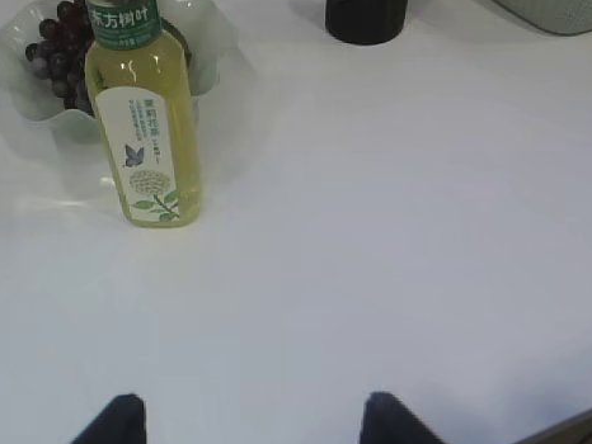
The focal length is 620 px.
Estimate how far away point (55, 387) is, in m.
0.404
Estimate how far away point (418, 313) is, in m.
0.424
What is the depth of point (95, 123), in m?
0.518
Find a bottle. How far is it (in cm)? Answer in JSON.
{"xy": [136, 80], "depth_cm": 38.3}
